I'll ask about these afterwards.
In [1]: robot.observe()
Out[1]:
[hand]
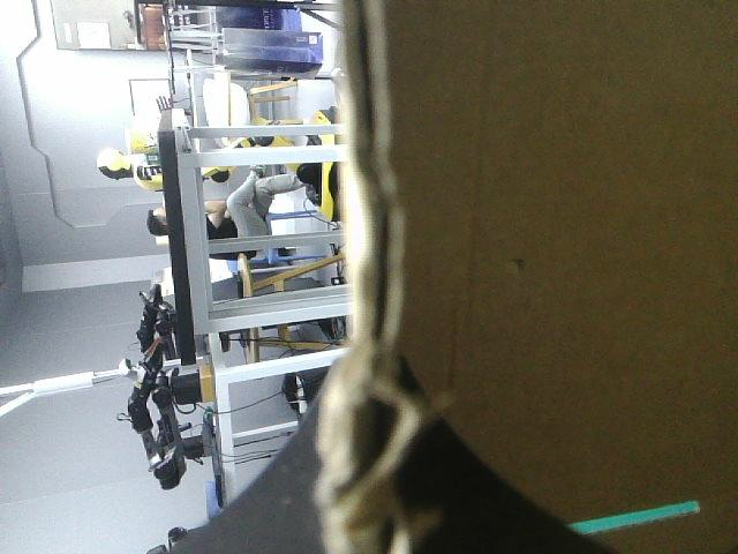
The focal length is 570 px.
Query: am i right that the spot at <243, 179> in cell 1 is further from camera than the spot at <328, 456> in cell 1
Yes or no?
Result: yes
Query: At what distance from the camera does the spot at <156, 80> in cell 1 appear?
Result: 15.7 ft or so.
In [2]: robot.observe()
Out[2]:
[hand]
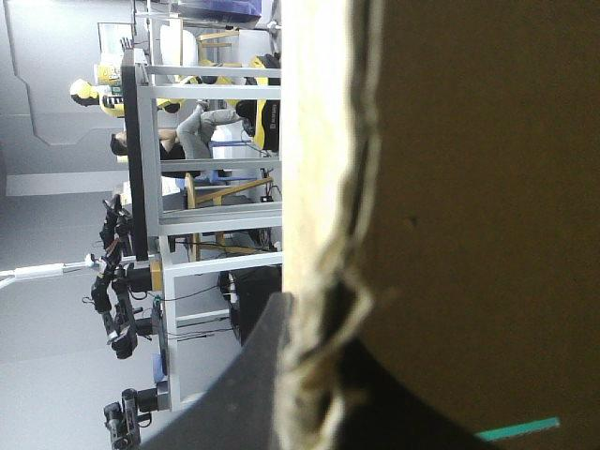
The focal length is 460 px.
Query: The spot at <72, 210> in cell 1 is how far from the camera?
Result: The camera is 16.2 ft from the spot at <72, 210> in cell 1.
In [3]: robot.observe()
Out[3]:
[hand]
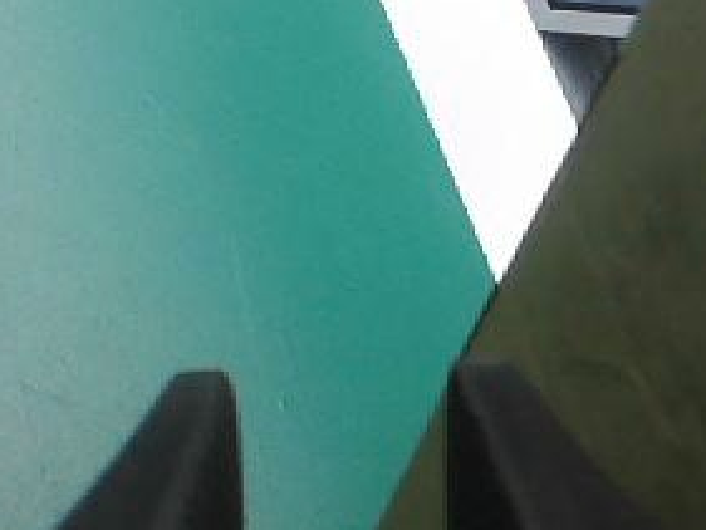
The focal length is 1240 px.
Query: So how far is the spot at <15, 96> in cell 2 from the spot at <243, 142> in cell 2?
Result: Looks like 8.9 ft.
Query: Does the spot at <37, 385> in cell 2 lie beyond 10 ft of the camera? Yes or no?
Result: no
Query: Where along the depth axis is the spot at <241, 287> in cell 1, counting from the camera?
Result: Roughly 11.2 ft.
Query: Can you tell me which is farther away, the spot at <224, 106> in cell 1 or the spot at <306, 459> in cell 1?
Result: The spot at <224, 106> in cell 1 lies farther out.
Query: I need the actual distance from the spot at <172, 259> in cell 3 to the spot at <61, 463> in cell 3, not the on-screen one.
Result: Just about 0.4 ft.
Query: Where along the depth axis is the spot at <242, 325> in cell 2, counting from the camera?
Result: 6.9 ft from the camera.
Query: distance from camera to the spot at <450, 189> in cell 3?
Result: Around 3.0 ft.
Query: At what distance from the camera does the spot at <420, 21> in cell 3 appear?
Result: It's about 5.1 ft away.
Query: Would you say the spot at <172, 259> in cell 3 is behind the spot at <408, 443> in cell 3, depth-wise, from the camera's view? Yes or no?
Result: no
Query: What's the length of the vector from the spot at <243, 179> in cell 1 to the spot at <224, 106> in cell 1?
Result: About 3.9 ft, straight-line.
